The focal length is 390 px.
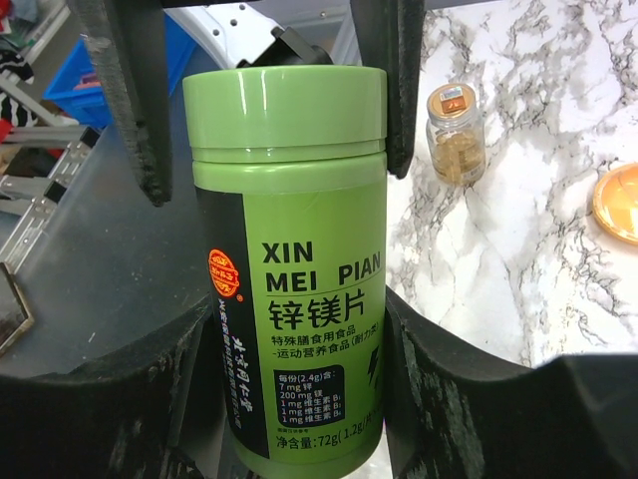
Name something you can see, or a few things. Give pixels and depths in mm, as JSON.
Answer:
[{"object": "orange container", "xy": [620, 205], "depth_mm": 316}]

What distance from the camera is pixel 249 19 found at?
36.0 centimetres

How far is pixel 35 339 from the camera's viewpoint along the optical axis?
1.709 feet

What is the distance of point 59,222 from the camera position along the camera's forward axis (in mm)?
629

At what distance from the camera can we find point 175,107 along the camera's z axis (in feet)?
2.132

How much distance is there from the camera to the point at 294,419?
99mm

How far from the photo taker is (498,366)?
0.072m

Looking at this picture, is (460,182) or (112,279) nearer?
(460,182)

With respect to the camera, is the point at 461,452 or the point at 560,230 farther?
the point at 560,230

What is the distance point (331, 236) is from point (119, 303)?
489mm

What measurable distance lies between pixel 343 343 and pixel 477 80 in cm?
44.7

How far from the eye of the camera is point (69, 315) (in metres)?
0.517

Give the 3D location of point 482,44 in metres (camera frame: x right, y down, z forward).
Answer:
(0.196, -0.239, 0.470)

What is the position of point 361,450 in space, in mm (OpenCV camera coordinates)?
(11, 58, 108)

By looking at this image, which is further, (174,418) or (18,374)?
(18,374)

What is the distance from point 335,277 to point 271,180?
1.04 inches

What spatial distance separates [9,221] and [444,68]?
0.792 meters

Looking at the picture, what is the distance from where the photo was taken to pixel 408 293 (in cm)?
36.4
